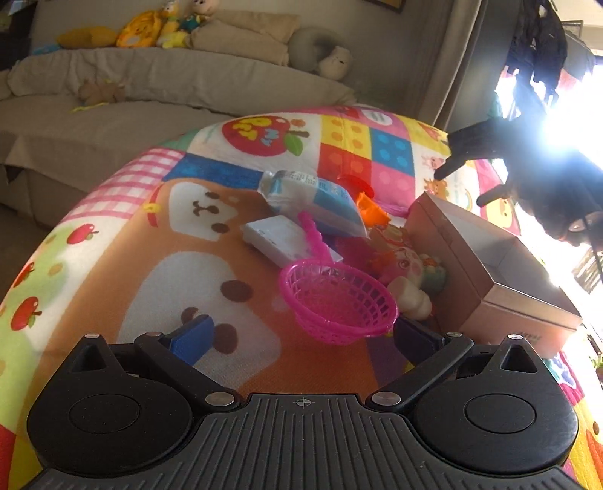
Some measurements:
### Report the depth value at point (x=206, y=250).
8.7 inches.

### What's the distance between point (x=254, y=52) and point (x=164, y=238)?
46.1 inches.

### Distance of point (x=488, y=308) relative to point (x=418, y=218)?
6.7 inches.

### Camera-to-point (x=164, y=238) range?
8.4 inches.

